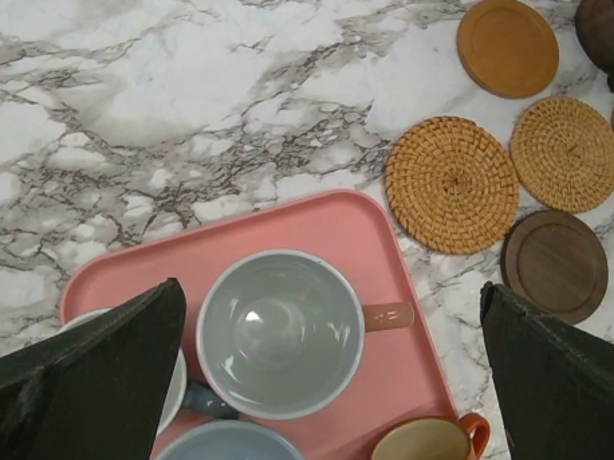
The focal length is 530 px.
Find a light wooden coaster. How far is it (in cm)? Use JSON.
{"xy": [452, 187], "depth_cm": 39.8}
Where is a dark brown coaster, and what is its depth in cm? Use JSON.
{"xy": [554, 256], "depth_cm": 40.2}
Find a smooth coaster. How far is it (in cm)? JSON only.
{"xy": [506, 42], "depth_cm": 43.5}
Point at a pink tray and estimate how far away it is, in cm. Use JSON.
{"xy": [342, 227], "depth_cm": 37.5}
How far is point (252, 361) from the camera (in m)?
0.292
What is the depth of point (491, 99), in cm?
42.6
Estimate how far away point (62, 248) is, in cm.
33.8
